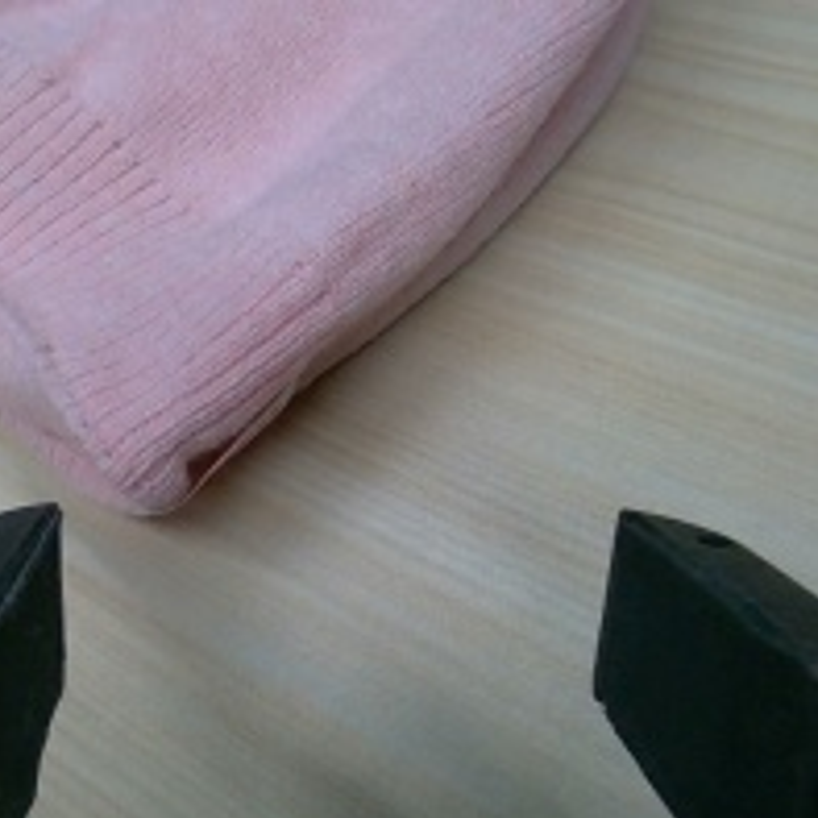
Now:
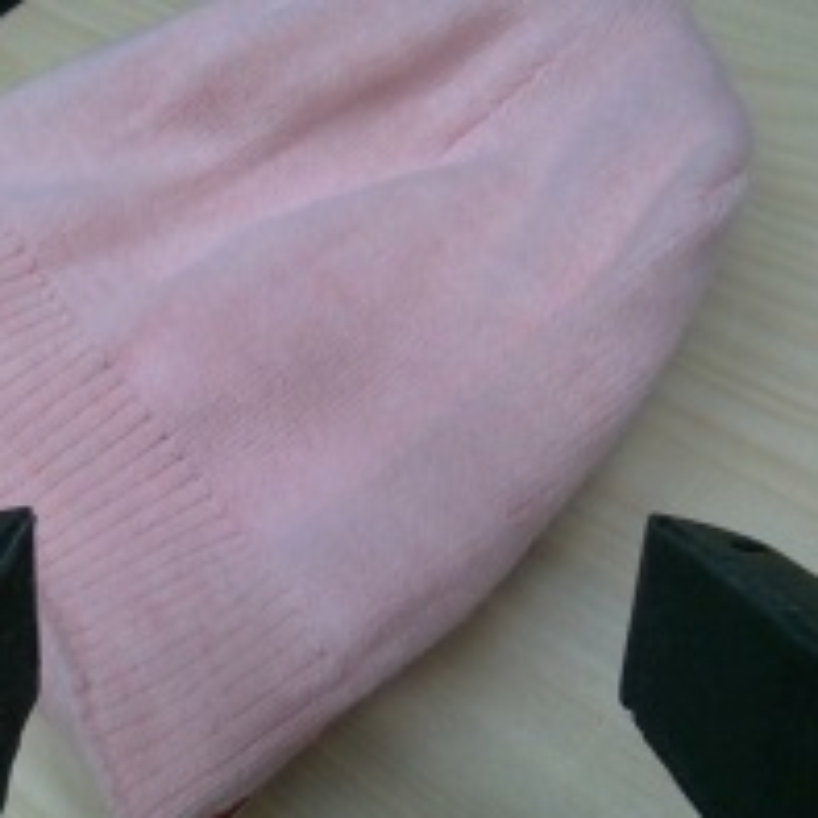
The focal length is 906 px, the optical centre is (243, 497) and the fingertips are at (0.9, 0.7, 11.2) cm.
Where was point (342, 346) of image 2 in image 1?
[296, 32]
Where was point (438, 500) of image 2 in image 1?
[409, 116]
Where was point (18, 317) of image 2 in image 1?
out of view
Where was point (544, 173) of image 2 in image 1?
out of view
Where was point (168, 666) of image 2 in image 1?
[136, 321]
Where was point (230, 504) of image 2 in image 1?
[193, 202]
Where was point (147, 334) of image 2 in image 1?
[90, 47]
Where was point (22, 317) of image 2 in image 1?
out of view
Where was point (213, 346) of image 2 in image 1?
[160, 47]
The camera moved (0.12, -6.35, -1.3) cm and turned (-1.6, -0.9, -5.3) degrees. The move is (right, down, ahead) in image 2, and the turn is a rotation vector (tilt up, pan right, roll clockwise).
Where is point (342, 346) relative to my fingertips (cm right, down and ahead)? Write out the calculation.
In image 1: (296, 32)
Lens distortion: small
Without the rotation = (296, 32) rotated by (1.6, 0.9, 5.3) degrees = (356, 7)
Disparity in y = 7 − 346 = -339 px
Pixels from centre = 7 − 497 = -490 px
Depth = (focal length × move down − pixels from centre × move ahead) / disparity = (906 × (-6.35) − (-490) × (-1.3)) / (-339) = (-5753.1 − 637) / (-339) = -6390.1 / (-339) = 18.8 cm
Right of the camera = (x − centre x) × depth / focal length = (342 − 243) × 18.8 / 906 = 2.1 cm
Down from the camera = (y − centre y) × depth / focal length = (346 − 497) × 18.8 / 906 = -3.1 cm
Offset = (right, down, depth) − fingertips = (2.1, -3.1, 18.8) − (0.9, 0.7, 11.2) = (1.2, -3.8, 7.6) cm
Between the fingers? no
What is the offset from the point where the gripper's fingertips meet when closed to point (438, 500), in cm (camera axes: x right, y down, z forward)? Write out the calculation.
In image 1: (409, 116)
Lens distortion: small
Without the rotation = (409, 116) rotated by (1.6, 0.9, 5.3) degrees = (462, 103)
Disparity in y = 103 − 500 = -397 px
Pixels from centre = 103 − 497 = -394 px
Depth = (focal length × move down − pixels from centre × move ahead) / disparity = (906 × (-6.35) − (-394) × (-1.3)) / (-397) = (-5753.1 − 512.2) / (-397) = -6265.3 / (-397) = 15.8 cm
Right of the camera = (x − centre x) × depth / focal length = (438 − 243) × 15.8 / 906 = 3.4 cm
Down from the camera = (y − centre y) × depth / focal length = (500 − 497) × 15.8 / 906 = 0.1 cm
Offset = (right, down, depth) − fingertips = (3.4, 0.1, 15.8) − (0.9, 0.7, 11.2) = (2.5, -0.6, 4.6) cm
Between the fingers? no
